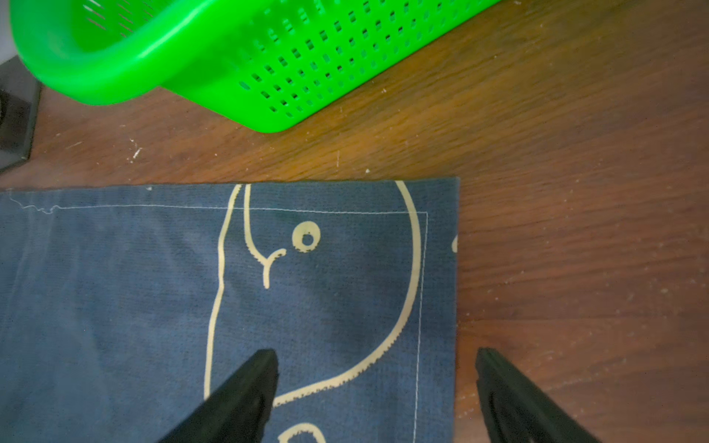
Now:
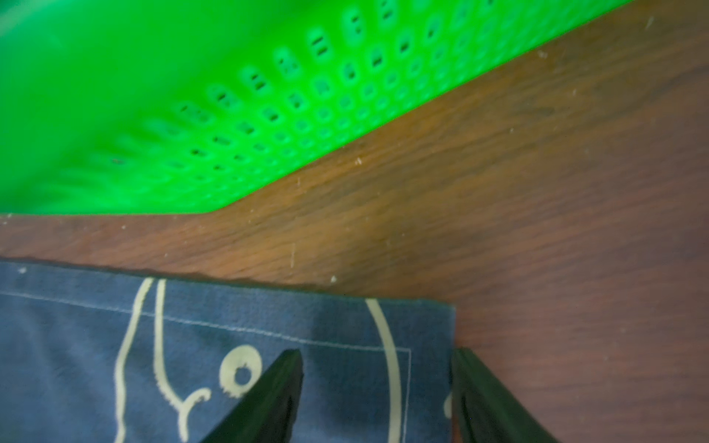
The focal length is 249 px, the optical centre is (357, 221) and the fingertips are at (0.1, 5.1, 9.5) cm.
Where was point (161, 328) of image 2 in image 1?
[248, 216]
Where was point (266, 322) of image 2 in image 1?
[322, 204]
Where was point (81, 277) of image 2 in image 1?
[190, 189]
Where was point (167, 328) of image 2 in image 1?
[253, 215]
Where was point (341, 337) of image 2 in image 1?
[378, 207]
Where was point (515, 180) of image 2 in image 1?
[498, 90]
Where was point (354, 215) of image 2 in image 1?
[382, 127]
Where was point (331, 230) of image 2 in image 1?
[365, 139]
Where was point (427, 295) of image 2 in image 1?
[436, 174]
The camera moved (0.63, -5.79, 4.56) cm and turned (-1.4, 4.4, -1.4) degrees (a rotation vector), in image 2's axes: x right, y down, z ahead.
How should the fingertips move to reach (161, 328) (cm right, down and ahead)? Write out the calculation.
Same point in image 1: (248, 216)
Lens distortion: small
Corrected for the turn = (248, 216) rotated by (1.4, -4.4, 1.4) degrees = (224, 207)
Parallax in y = 207 - 328 = -121 px
Pixels from centre = 207 - 221 = -14 px
Depth = (focal length * move down - pixels from centre * move ahead) / parallax = (249 * (-5.79) - (-14) * 4.56) / (-121) = (-1441.71 - (-63.84)) / (-121) = -1377.87 / (-121) = 11.4 cm
Right of the camera ≈ -9.0 cm
Down from the camera ≈ 4.6 cm
From the fingertips = (right, down, depth) - fingertips = (-9.0, 4.6, 11.4) - (0.1, 5.1, 9.5) = (-9.1, -0.5, 1.9) cm
If I closed now, would that point be between the fingertips? no
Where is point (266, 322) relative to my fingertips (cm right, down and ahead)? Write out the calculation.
Same point in image 1: (322, 204)
Lens distortion: small
Corrected for the turn = (322, 204) rotated by (1.4, -4.4, 1.4) degrees = (303, 196)
Parallax in y = 196 - 322 = -126 px
Pixels from centre = 196 - 221 = -25 px
Depth = (focal length * move down - pixels from centre * move ahead) / parallax = (249 * (-5.79) - (-25) * 4.56) / (-126) = (-1441.71 - (-114)) / (-126) = -1327.71 / (-126) = 10.5 cm
Right of the camera ≈ -3.9 cm
Down from the camera ≈ 4.0 cm
From the fingertips = (right, down, depth) - fingertips = (-3.9, 4.0, 10.5) - (0.1, 5.1, 9.5) = (-4.0, -1.1, 1.0) cm
If I closed now, would that point be between the fingertips? maybe
